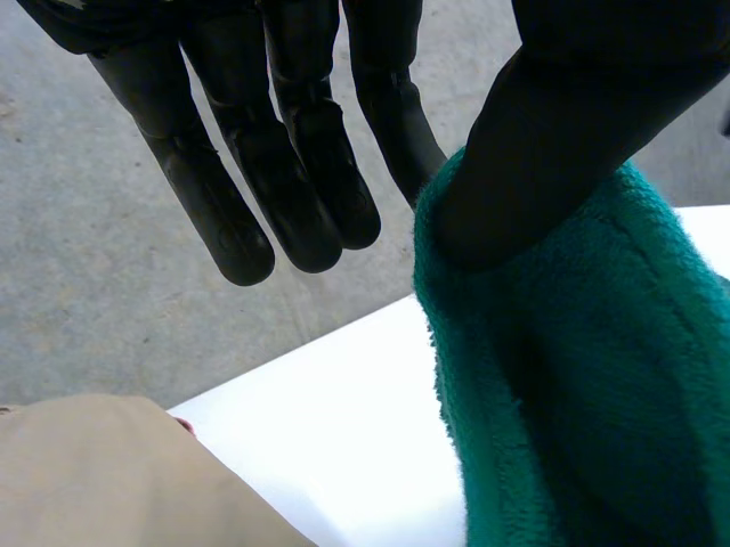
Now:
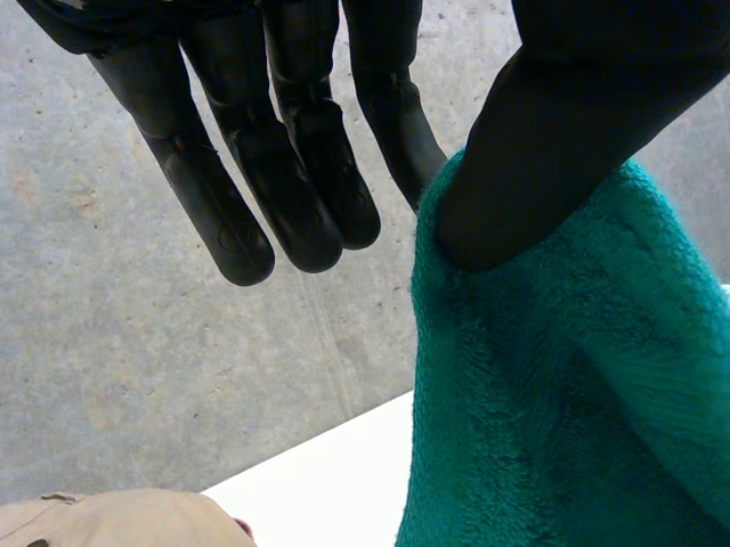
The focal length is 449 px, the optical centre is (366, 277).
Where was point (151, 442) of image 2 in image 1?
[100, 367]
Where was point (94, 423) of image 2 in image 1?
[36, 348]
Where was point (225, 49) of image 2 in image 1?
on the gripper
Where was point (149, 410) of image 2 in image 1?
[96, 335]
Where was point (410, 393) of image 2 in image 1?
[366, 317]
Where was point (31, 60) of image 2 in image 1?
out of view
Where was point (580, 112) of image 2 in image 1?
on the gripper
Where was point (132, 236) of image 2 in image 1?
[63, 151]
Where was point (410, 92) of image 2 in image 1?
on the gripper
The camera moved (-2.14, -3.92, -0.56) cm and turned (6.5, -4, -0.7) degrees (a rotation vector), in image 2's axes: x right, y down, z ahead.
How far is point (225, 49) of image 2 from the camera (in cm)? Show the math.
Match in image 1: it moves with the camera, so can't triangulate
Depth: about 11.3 cm
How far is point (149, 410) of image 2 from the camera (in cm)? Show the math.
Match in image 1: (96, 335)
Lens distortion: small
With the camera's turn undone = (96, 335) rotated by (-6.5, 4, 0.7) degrees = (131, 381)
Parallax in y = 381 - 410 = -29 px
Pixels from centre = 381 - 277 = 104 px
Depth = (focal length * move down - pixels from centre * move ahead) / parallax = (449 * (-3.92) - 104 * (-0.56)) / (-29) = (-1760.08 - (-58.24)) / (-29) = -1701.84 / (-29) = 58.7 cm
